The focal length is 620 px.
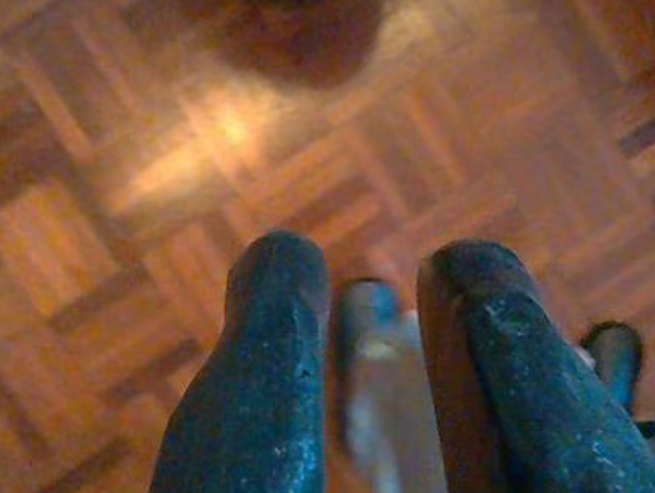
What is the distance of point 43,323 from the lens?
2.108 ft

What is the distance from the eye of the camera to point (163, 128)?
0.633m

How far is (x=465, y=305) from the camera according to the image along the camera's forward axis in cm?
7.7

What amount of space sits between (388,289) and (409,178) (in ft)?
0.386

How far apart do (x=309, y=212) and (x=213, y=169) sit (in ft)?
0.354

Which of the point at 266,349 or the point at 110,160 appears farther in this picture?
the point at 110,160

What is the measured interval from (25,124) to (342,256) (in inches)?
13.99

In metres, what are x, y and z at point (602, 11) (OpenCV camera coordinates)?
(0.290, -0.248, 0.644)

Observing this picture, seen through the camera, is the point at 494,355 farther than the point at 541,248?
No

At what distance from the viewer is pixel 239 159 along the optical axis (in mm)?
636

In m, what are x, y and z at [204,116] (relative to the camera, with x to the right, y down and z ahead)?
(-0.127, -0.134, 0.634)

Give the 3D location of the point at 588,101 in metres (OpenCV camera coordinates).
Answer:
(0.276, -0.154, 0.649)

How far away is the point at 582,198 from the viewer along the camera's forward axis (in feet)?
2.135

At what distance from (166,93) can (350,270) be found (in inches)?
10.38

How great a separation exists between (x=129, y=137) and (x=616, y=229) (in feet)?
1.701

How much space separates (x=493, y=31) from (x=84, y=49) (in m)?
0.425

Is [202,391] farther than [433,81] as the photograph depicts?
No

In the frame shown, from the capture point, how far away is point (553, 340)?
6.9cm

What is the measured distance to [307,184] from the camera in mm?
641

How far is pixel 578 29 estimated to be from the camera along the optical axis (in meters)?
0.645

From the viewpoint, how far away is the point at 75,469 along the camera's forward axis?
64.6cm
